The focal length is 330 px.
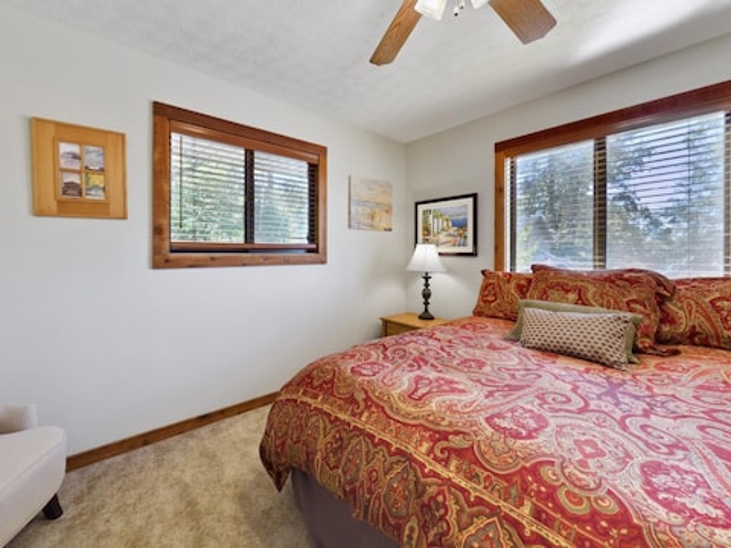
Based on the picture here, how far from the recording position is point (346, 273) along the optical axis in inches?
125

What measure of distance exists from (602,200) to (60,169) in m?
3.44

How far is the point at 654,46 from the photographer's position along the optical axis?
2.18 meters

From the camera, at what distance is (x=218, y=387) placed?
2317mm

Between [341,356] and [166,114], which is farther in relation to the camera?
[166,114]

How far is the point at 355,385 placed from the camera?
1.27 metres

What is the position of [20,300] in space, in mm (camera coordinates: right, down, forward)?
(-1796, 138, 1530)

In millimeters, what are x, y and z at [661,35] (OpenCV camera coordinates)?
(1629, -1335, 2079)

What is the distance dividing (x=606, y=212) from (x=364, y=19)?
6.80 ft

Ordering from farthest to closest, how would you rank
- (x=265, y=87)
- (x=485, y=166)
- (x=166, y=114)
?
(x=485, y=166), (x=265, y=87), (x=166, y=114)

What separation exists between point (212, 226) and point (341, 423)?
1786 mm

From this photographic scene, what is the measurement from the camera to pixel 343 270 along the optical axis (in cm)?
314

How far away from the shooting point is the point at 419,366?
144 centimetres

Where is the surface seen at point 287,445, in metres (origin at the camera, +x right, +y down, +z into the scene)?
(-0.33, 0.70, 1.33)

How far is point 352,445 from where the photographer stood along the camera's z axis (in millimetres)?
1105

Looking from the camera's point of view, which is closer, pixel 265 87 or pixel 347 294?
pixel 265 87

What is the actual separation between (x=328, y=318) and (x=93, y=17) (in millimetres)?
2504

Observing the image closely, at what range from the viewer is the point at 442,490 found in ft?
2.82

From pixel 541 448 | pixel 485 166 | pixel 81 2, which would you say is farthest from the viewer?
pixel 485 166

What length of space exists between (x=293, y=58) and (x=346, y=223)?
4.65 ft

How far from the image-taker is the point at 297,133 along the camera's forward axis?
8.93ft

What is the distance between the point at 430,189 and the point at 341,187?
954mm
